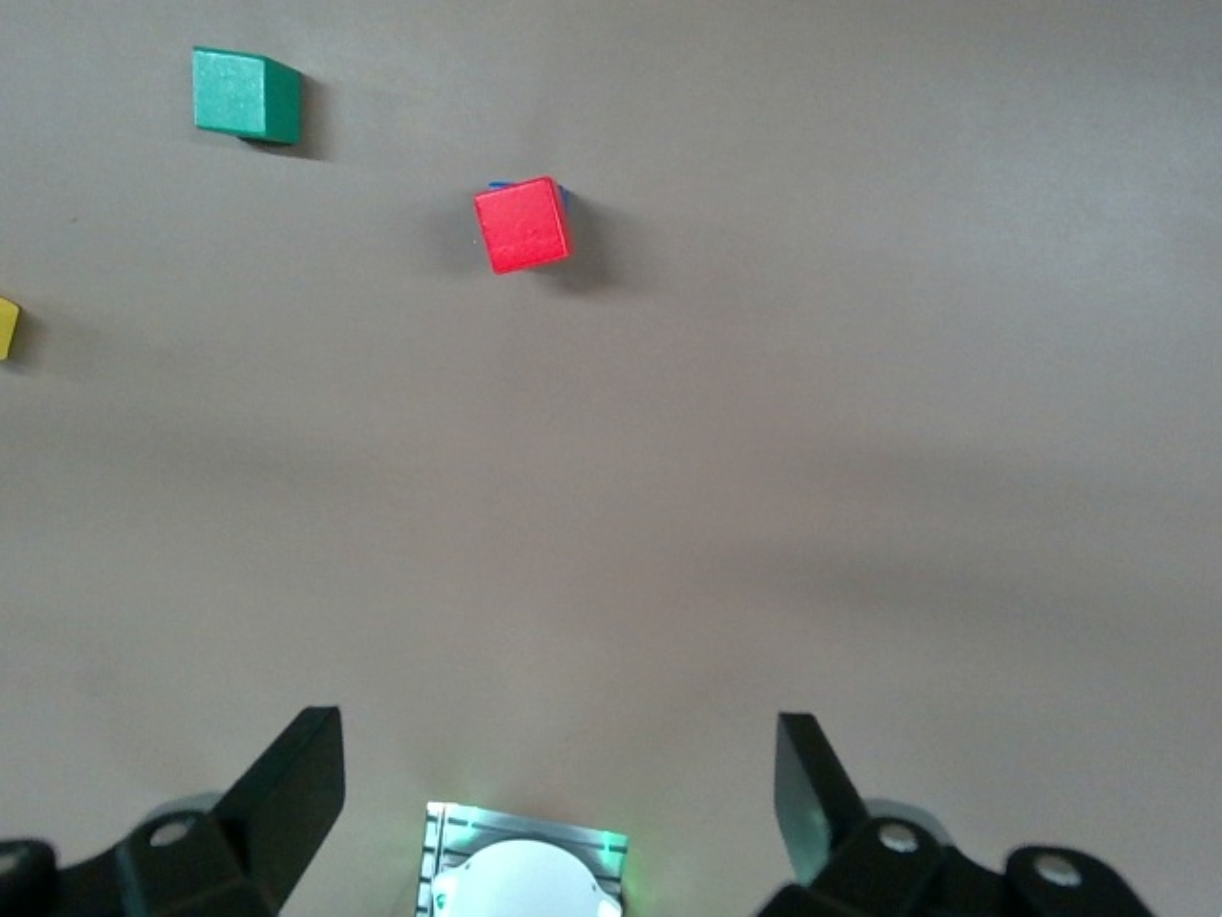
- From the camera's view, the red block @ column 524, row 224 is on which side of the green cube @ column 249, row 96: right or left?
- Right.
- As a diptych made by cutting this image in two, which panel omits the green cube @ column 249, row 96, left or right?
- Right.
